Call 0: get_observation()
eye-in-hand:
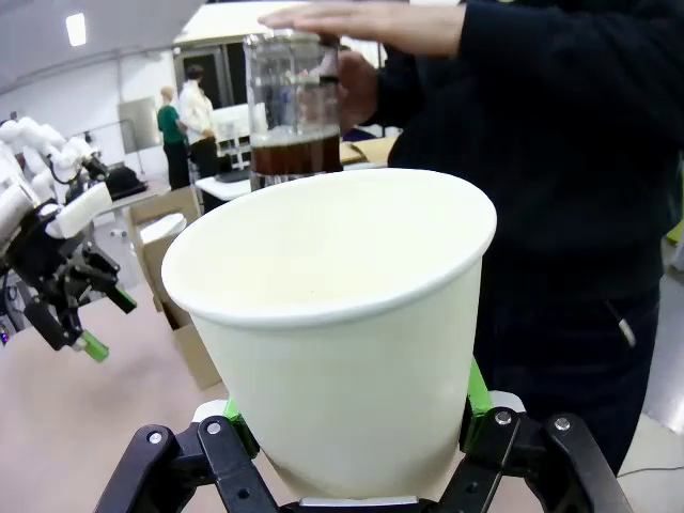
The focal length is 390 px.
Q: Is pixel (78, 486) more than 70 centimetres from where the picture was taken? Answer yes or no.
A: no
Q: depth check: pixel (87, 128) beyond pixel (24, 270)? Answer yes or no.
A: yes
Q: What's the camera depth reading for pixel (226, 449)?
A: The distance between the lens and pixel (226, 449) is 9.7 centimetres.
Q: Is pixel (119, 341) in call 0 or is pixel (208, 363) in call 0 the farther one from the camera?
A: Between pixel (119, 341) in call 0 and pixel (208, 363) in call 0, the greater distance from the camera belongs to pixel (119, 341) in call 0.
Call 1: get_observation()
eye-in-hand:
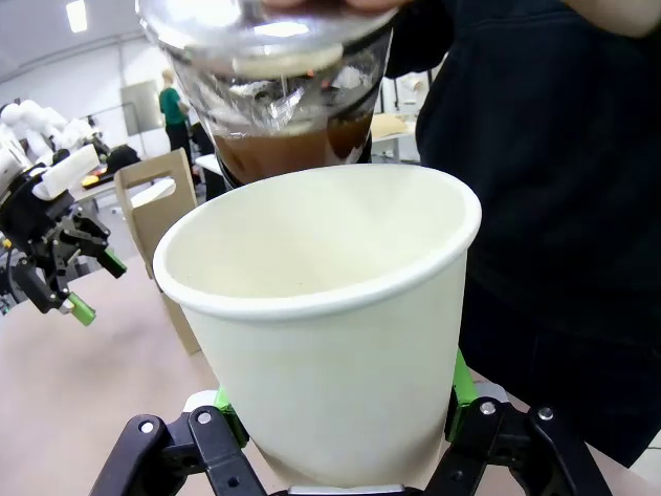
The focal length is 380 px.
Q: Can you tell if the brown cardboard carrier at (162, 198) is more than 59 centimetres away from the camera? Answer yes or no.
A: no
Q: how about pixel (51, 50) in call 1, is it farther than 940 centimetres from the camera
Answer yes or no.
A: no
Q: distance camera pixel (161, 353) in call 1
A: From the lens, pixel (161, 353) in call 1 is about 43.9 centimetres away.
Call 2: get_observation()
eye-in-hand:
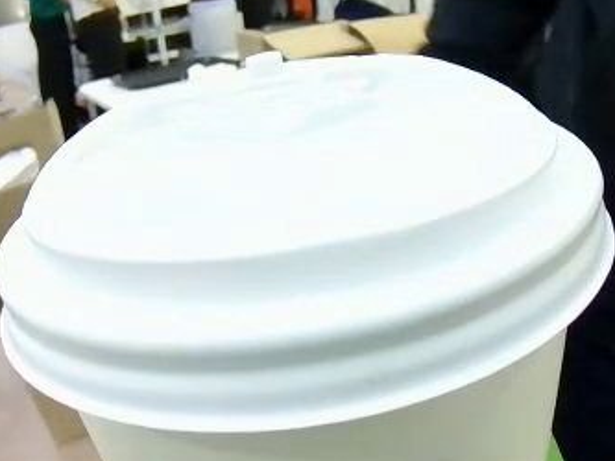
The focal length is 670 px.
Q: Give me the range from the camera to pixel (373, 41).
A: Relative to the camera, pixel (373, 41) sits at a depth of 176.6 centimetres.
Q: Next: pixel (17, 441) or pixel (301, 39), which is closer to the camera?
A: Depth-wise, of pixel (17, 441) and pixel (301, 39), the nearer is pixel (17, 441).
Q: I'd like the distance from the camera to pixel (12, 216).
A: The scene depth at pixel (12, 216) is 48.2 centimetres.
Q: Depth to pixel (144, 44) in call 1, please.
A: The scene depth at pixel (144, 44) in call 1 is 521.1 centimetres.
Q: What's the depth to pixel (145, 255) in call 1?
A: Looking through the camera, pixel (145, 255) in call 1 is about 43.3 centimetres away.
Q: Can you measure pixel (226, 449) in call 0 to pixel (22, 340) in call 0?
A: The distance from pixel (226, 449) in call 0 to pixel (22, 340) in call 0 is 78.9 centimetres.
